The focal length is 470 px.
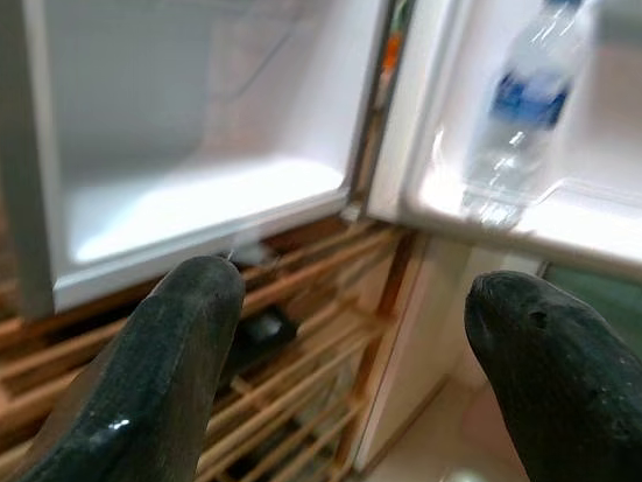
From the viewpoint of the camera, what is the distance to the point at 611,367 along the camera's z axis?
6.2 cm

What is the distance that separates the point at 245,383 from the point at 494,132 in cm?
39.3

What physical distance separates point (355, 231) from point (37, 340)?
364 millimetres

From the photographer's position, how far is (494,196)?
1.580 ft

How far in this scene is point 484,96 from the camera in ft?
1.555

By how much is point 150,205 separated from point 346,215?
0.250m

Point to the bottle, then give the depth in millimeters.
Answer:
(522,102), 422 millimeters

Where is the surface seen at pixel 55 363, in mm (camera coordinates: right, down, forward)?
(-180, 83, 311)

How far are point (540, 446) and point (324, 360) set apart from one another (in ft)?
2.114

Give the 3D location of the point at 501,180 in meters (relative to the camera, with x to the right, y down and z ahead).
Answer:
(0.183, -0.061, 0.474)

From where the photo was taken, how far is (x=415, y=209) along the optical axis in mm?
518

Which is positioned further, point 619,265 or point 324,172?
point 324,172

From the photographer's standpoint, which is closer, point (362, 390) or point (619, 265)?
point (619, 265)

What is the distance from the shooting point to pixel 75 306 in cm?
34.7

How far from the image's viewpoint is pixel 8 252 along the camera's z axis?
31.9cm

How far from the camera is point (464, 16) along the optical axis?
0.465 meters

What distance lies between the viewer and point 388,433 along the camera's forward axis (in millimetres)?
967

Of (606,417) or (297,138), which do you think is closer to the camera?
(606,417)
